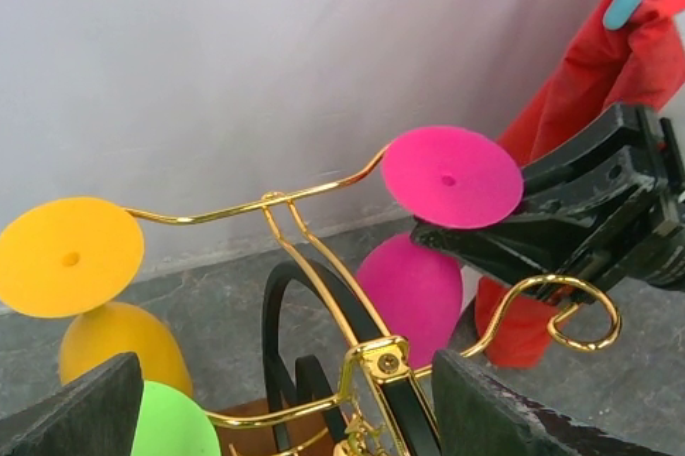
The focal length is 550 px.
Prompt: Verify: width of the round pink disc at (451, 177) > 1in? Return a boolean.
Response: True

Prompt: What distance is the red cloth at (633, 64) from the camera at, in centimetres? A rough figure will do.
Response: Approx. 29cm

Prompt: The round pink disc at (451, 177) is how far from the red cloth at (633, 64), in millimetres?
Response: Approx. 113mm

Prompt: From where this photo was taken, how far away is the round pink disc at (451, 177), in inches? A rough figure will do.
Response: Approx. 12in

